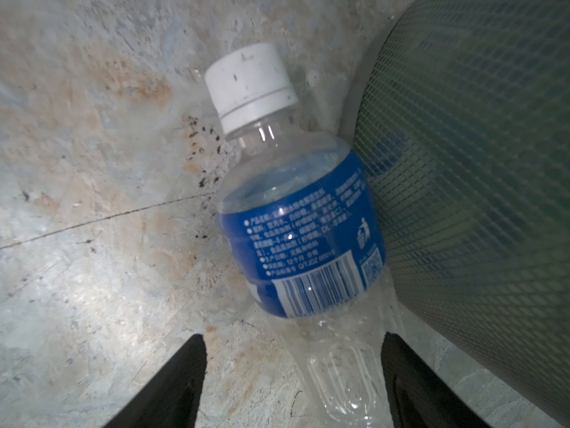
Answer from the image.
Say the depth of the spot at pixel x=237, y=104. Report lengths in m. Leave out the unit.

0.078

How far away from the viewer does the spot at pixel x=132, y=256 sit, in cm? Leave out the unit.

11.7

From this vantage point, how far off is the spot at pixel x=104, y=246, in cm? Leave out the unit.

11.2

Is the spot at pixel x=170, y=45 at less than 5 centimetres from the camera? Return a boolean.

False

